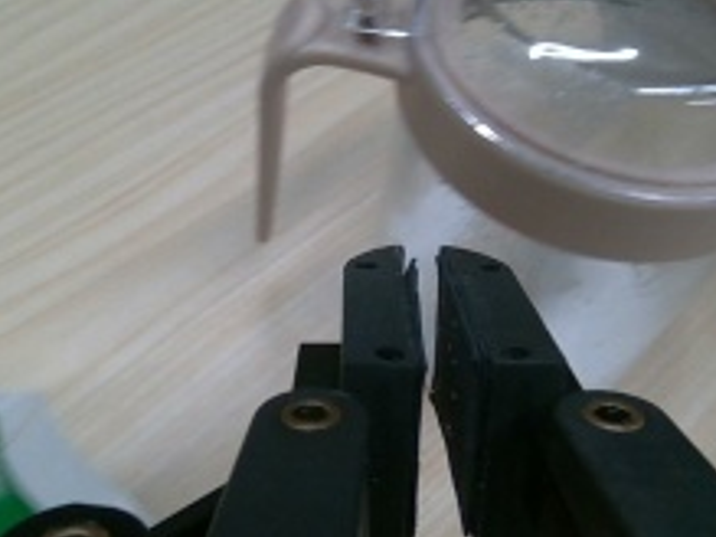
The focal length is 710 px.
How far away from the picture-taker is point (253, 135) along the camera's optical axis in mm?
242

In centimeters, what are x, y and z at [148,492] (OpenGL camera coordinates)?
(-5.2, -5.5, -17.3)

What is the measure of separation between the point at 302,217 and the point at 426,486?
0.091 metres

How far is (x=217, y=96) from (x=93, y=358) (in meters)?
0.105

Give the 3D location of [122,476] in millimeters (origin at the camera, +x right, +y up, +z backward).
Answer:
(-59, -52, -175)

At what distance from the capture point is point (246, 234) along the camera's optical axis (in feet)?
0.717

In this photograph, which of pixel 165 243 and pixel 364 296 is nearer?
pixel 364 296

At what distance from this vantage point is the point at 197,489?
0.572 ft

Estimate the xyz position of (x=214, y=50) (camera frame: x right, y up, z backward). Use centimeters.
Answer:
(-5.2, 7.9, -26.4)

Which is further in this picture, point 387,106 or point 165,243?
point 387,106

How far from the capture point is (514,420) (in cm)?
7.9

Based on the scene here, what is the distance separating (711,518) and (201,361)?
0.506 ft

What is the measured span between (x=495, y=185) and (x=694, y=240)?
47 mm

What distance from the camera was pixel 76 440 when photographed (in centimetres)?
17.9

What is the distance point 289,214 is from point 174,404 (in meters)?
0.070

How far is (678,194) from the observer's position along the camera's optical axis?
0.123 m

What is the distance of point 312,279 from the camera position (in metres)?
0.211

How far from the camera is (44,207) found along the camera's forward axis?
0.719ft

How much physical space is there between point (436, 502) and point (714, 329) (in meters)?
0.103

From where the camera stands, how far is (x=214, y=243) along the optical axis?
215mm

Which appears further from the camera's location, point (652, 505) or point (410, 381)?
point (410, 381)

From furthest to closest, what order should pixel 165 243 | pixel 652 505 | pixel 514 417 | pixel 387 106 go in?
1. pixel 387 106
2. pixel 165 243
3. pixel 514 417
4. pixel 652 505

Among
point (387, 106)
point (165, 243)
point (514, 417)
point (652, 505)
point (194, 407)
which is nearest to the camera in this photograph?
point (652, 505)
